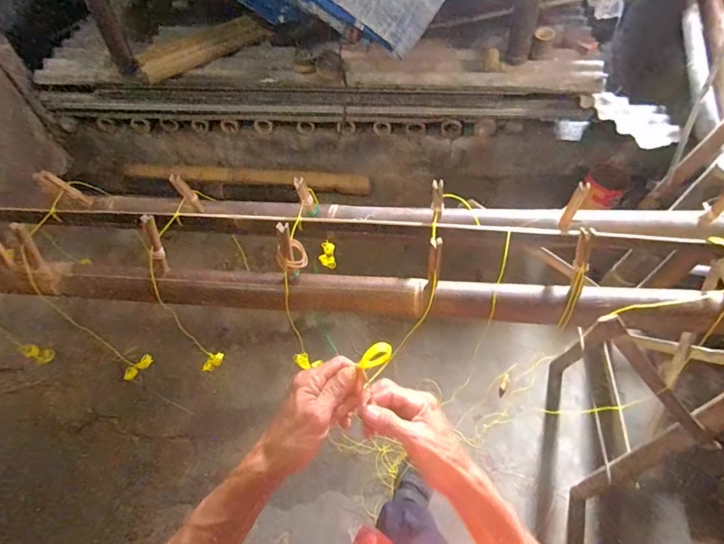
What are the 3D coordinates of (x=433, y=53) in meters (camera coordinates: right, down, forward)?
(0.241, -0.741, 1.447)

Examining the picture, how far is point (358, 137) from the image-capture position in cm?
165.9

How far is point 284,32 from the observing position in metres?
1.38

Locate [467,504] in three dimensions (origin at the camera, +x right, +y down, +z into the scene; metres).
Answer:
(0.090, 0.198, 0.363)

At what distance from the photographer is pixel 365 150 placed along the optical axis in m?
1.70

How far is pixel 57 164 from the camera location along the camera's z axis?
1721 mm

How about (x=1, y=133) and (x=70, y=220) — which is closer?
(x=70, y=220)

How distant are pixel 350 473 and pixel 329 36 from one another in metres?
1.35

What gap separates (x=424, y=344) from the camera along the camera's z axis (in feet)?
4.48

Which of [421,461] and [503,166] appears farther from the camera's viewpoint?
[503,166]

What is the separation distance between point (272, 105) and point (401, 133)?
1.653ft

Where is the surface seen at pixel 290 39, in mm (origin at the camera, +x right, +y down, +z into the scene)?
(-237, -764, 1405)

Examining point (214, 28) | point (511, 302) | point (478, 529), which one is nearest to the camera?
point (478, 529)

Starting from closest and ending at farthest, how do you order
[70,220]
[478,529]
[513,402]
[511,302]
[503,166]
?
[478,529]
[511,302]
[70,220]
[513,402]
[503,166]

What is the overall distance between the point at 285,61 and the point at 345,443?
4.162ft

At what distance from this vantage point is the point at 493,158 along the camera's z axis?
66.87 inches

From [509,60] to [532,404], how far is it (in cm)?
111.2

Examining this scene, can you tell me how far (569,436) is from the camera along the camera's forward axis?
124.2 cm

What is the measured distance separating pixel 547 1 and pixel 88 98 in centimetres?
164.9

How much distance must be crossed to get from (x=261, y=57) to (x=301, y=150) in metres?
0.37

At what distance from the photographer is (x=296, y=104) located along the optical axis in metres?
1.60

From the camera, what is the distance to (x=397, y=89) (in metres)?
1.50
